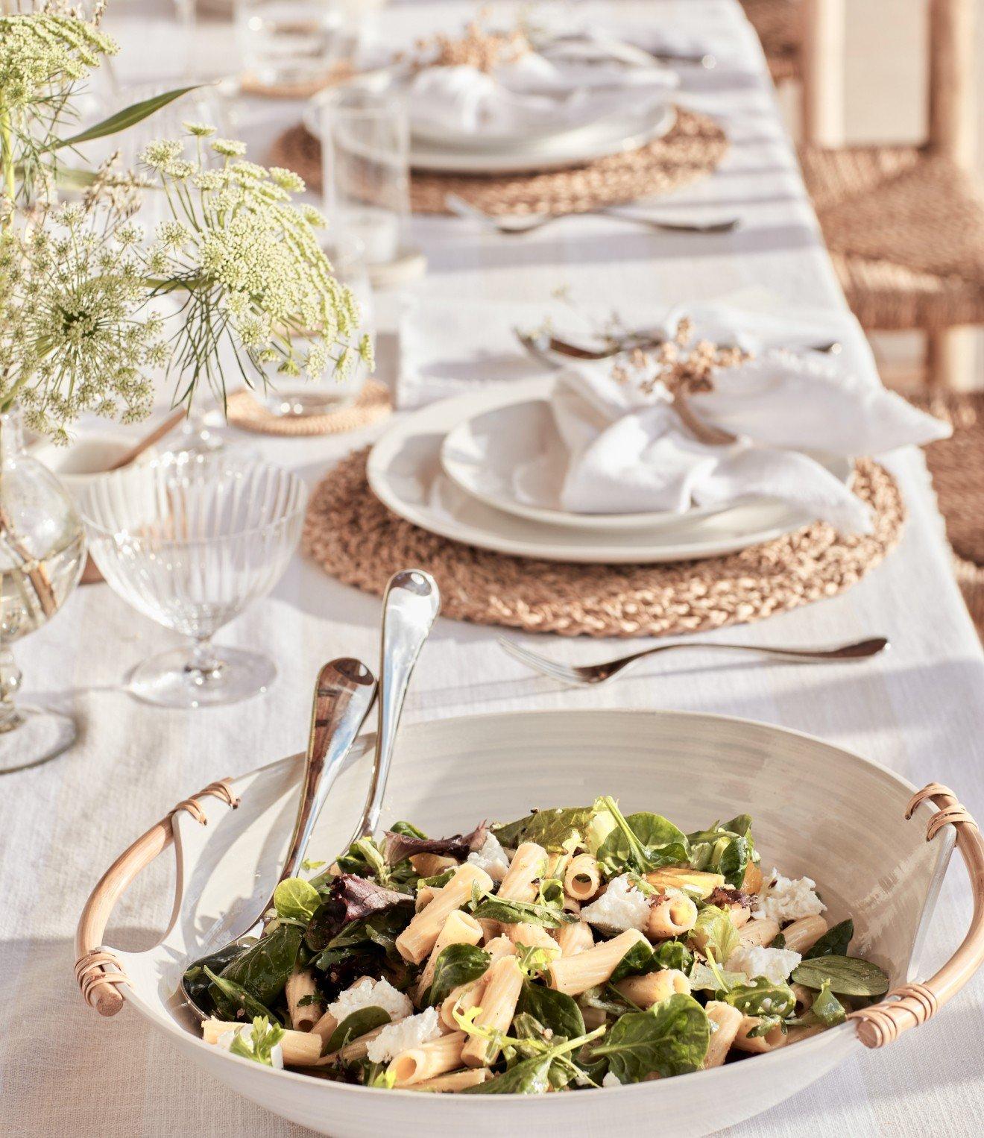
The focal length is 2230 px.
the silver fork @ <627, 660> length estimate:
0.2 meters
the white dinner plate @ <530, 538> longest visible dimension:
0.3 meters
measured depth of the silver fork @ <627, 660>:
1.2 meters
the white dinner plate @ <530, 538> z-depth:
1.3 meters
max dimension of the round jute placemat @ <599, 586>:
0.3 meters
